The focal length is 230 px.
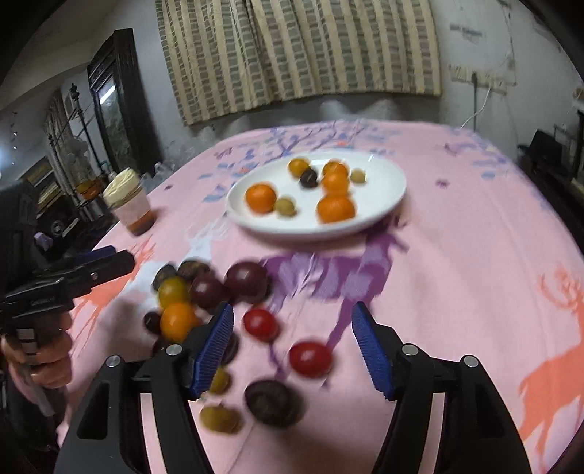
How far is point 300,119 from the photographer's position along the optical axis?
1.029 meters

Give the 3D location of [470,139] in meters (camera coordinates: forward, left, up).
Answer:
(0.416, -0.485, 0.299)

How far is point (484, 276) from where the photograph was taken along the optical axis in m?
0.161

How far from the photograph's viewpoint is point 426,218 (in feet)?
0.794

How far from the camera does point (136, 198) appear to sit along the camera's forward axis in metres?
0.340

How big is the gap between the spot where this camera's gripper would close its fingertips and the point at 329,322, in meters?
0.062

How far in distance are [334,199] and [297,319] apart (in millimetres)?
129

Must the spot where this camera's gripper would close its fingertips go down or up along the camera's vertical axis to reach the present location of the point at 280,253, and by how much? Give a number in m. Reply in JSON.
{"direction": "up", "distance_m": 0.031}

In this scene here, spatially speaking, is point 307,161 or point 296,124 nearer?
point 307,161

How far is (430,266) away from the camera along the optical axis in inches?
7.52

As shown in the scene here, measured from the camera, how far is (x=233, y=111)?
3.085 ft

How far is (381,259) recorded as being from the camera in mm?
213

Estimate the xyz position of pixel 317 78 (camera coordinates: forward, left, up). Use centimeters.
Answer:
(80.8, -11.0, 77.9)

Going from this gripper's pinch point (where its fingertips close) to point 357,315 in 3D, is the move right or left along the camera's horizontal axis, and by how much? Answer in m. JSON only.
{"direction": "right", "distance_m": 0.032}

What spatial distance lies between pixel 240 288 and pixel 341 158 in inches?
11.80

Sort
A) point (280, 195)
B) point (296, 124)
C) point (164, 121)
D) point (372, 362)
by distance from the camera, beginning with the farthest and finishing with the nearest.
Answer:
1. point (164, 121)
2. point (296, 124)
3. point (280, 195)
4. point (372, 362)

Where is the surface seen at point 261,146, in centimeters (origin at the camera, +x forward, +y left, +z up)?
(57.0, 8.8, 28.0)

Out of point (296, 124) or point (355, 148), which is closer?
point (355, 148)

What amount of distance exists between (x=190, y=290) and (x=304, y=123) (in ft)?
3.608

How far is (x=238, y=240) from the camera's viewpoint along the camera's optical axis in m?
0.283

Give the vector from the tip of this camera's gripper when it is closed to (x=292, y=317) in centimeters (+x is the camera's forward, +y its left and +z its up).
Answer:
(6.0, 0.2, -2.4)

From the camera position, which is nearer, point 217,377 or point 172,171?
point 217,377

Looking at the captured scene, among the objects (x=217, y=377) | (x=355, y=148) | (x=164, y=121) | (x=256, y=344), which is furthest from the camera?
(x=164, y=121)

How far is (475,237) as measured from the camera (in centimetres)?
19.7

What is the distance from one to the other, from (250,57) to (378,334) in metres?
1.091

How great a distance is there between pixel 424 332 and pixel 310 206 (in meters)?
0.214

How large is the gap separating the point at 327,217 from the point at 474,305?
17.2 centimetres
